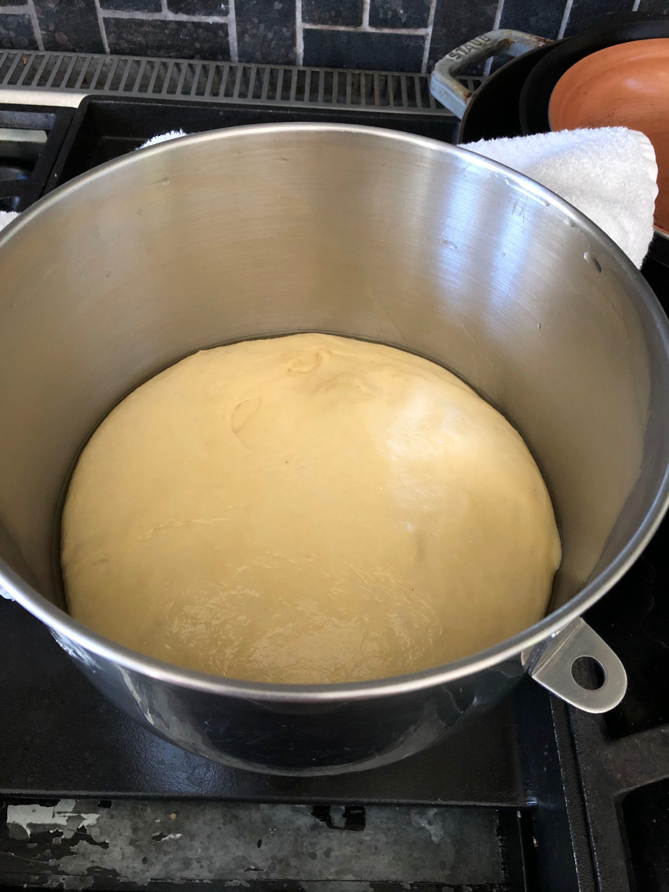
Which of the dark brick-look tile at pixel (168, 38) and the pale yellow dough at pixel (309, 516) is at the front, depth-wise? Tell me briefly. The closer one is the pale yellow dough.
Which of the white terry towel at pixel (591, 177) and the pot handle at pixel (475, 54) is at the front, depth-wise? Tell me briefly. The closer one is the white terry towel.
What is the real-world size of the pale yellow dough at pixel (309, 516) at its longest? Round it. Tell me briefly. I'd say 10 inches.
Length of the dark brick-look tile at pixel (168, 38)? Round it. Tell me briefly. Estimated 3 inches.
